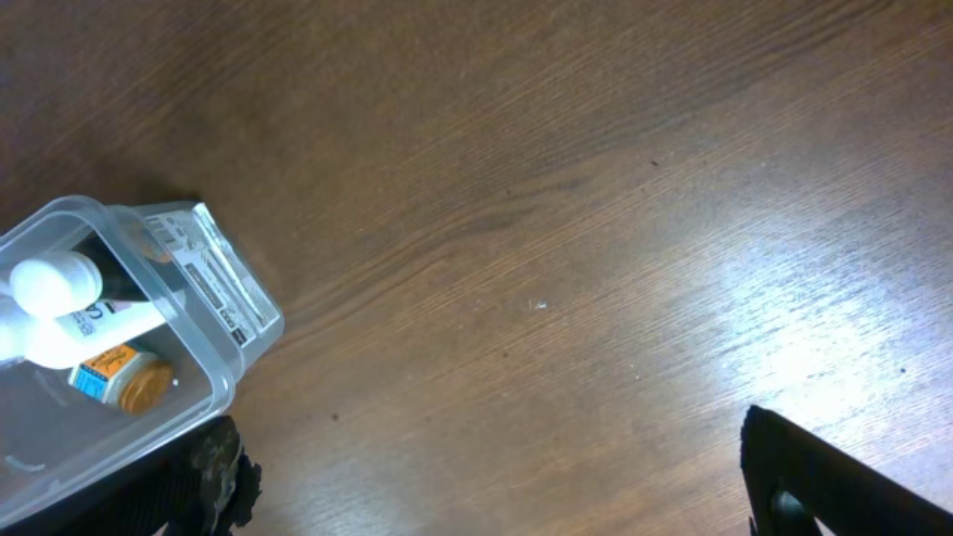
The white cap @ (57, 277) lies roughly 9.3 inches from the fingertips.
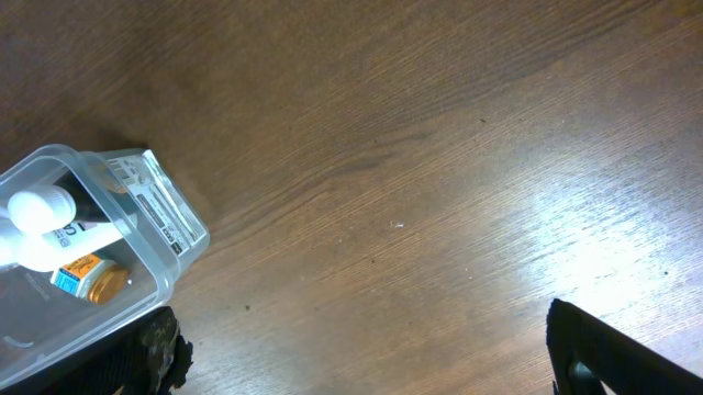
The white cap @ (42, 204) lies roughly 9.3 inches from the fingertips.
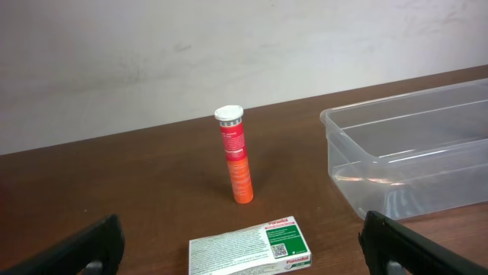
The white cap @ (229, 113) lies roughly 7.9 inches from the fingertips.
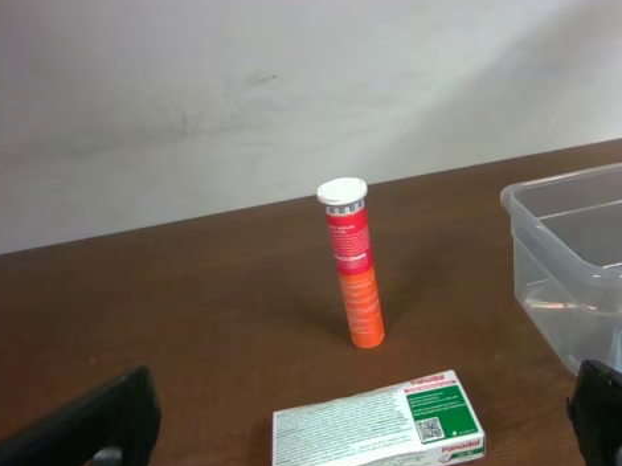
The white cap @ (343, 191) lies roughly 7.9 inches from the fingertips.
